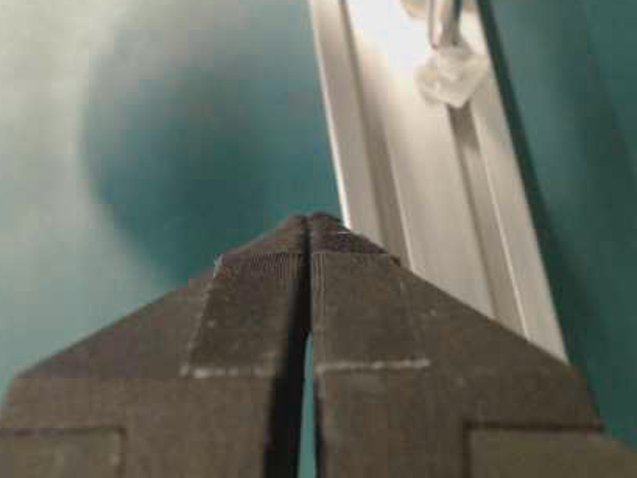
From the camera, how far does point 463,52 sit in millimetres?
344

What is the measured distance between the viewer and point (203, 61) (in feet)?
1.270

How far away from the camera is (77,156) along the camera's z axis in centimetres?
37.5

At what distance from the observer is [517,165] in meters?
0.354

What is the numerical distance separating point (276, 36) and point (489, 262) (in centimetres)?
12.6

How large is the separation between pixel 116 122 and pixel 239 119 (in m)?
0.047

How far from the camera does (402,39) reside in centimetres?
36.1

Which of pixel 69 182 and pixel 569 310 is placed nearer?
pixel 569 310

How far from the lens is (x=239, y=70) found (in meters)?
0.384

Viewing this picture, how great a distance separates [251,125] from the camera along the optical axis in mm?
372

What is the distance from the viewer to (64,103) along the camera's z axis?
15.18 inches

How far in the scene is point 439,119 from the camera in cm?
34.6

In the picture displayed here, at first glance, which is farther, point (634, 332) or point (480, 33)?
point (480, 33)

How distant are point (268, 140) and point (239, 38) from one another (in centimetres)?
4.8

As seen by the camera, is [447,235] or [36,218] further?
[36,218]

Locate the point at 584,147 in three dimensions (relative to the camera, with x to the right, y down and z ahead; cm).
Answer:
(9.4, -3.2, 35.5)

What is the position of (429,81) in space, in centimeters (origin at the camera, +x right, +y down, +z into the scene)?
(3.7, -5.3, 34.0)

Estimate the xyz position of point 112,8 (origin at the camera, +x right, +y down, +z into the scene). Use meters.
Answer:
(-0.082, -0.092, 0.402)

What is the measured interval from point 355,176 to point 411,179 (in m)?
0.019

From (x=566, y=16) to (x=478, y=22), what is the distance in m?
0.039
